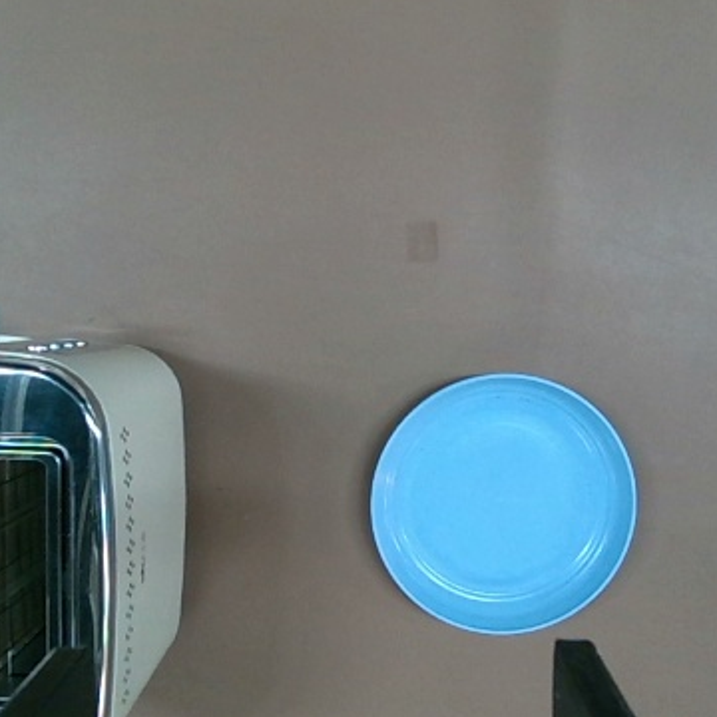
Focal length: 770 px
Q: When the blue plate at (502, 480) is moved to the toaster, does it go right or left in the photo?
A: left
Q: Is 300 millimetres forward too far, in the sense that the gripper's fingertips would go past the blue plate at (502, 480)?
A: No.
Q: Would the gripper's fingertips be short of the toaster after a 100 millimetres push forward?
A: Yes.
